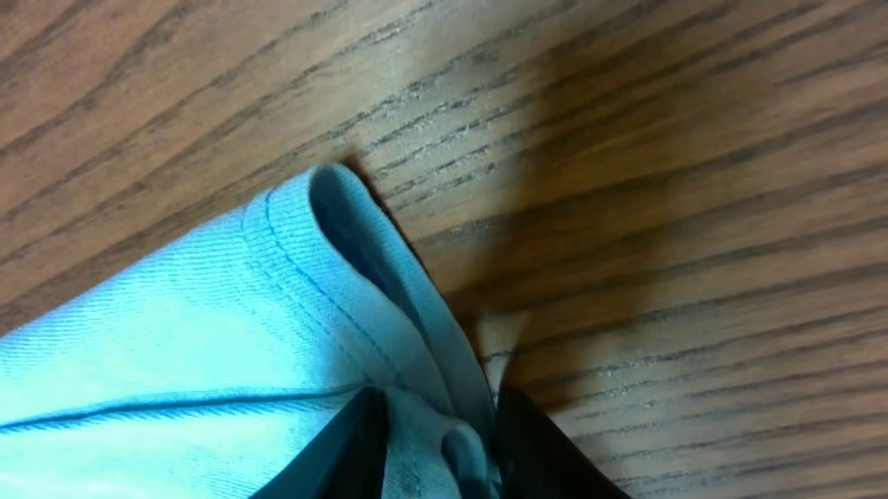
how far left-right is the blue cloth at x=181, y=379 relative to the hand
Left 6 centimetres.
